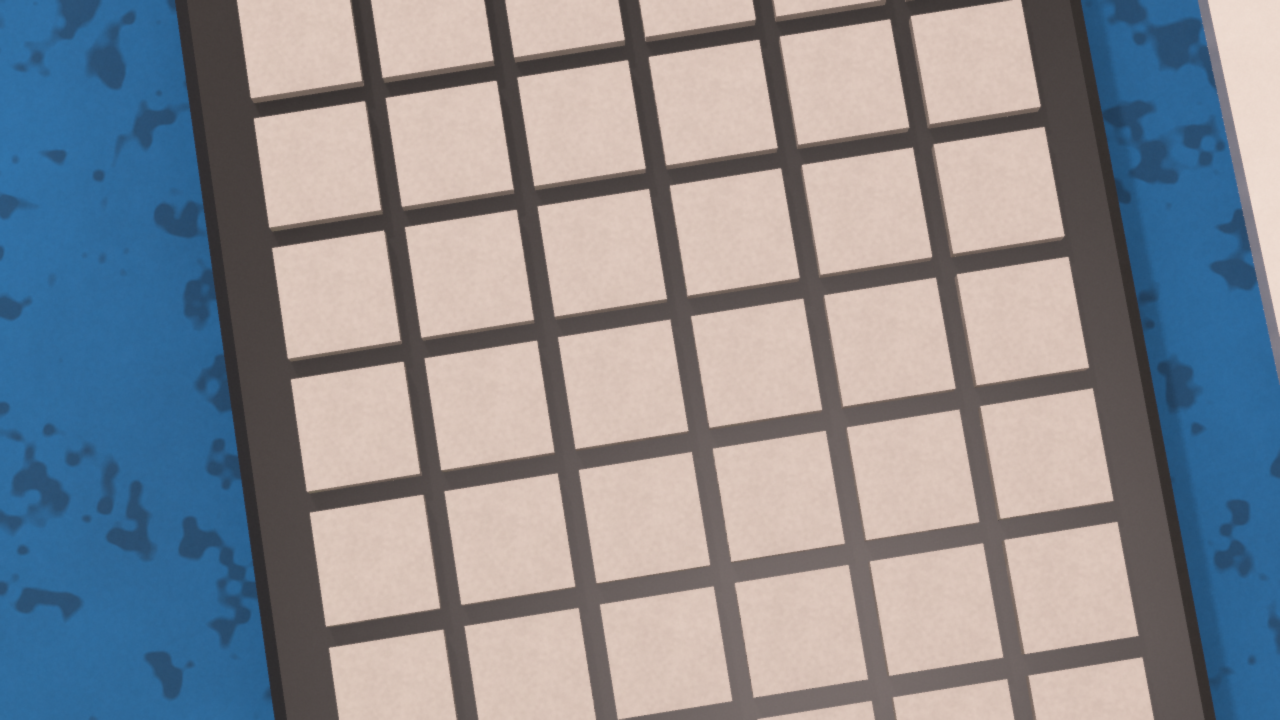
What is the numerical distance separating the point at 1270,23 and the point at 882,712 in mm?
117

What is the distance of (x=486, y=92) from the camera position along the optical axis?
38.1cm

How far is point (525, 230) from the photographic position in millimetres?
381

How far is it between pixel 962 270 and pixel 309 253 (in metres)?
0.09

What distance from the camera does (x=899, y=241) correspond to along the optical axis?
1.240 feet

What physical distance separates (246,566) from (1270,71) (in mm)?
167

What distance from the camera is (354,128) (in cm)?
38.1

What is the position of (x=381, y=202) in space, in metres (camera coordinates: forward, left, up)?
(0.382, 0.037, 0.023)

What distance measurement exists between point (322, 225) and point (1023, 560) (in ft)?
0.36

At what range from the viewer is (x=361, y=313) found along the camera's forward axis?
37.7 cm

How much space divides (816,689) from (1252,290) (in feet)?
0.29

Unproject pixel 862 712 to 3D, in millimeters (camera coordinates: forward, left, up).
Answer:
(369, -31, -49)

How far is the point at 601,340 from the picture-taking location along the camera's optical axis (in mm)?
376

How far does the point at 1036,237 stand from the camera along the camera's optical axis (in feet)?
1.24

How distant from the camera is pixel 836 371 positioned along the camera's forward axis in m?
0.38

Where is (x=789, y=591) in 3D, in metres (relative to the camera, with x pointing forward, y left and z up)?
(0.371, -0.021, -0.032)

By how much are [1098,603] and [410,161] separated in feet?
0.38

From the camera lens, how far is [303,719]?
0.37m
